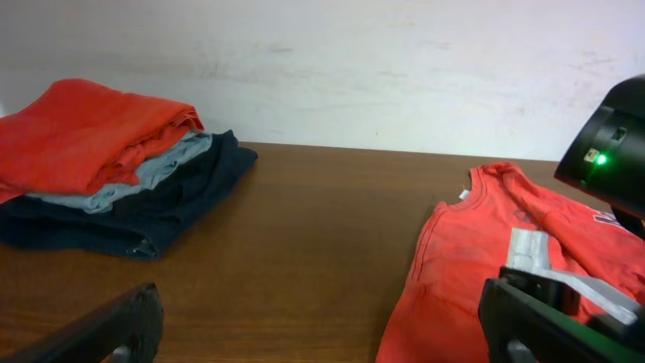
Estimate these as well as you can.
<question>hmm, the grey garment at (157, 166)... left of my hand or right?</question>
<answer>Left, as far as I can tell.</answer>
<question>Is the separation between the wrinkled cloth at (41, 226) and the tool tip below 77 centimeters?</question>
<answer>yep</answer>
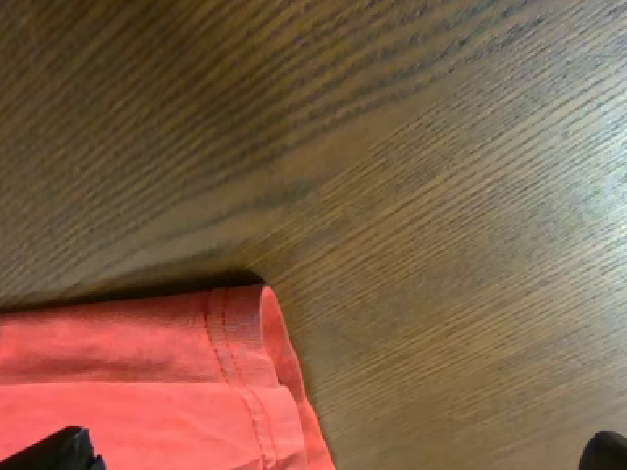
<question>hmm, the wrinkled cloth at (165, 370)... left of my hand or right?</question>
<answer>Left, as far as I can tell.</answer>
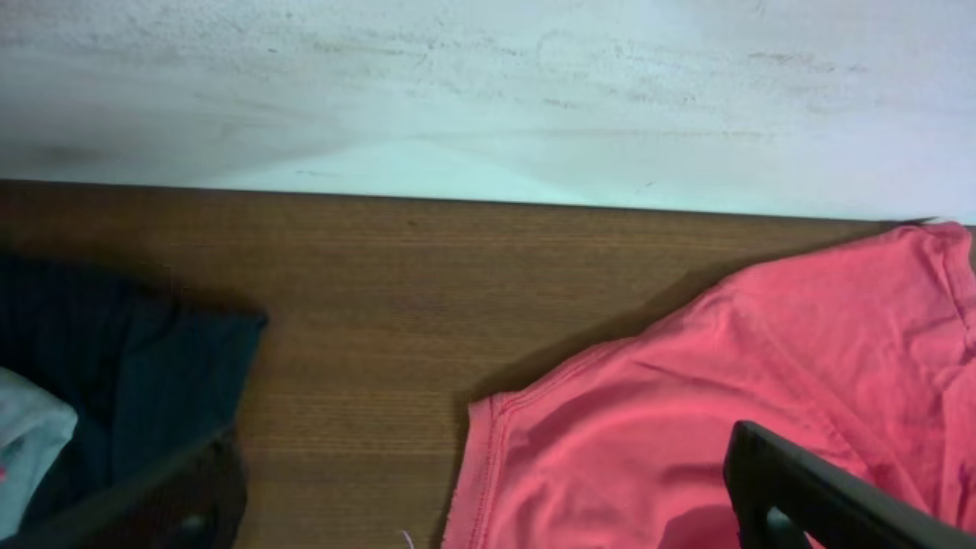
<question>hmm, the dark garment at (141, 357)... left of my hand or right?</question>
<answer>Left, as far as I can tell.</answer>
